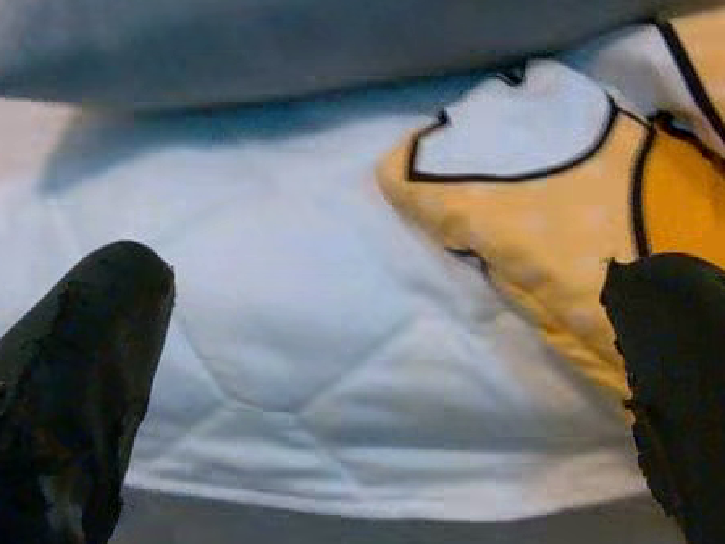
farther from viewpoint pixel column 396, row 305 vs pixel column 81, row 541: pixel column 396, row 305
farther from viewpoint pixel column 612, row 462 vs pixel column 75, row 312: pixel column 612, row 462
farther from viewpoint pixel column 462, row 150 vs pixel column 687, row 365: pixel column 462, row 150
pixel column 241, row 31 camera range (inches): 12.2
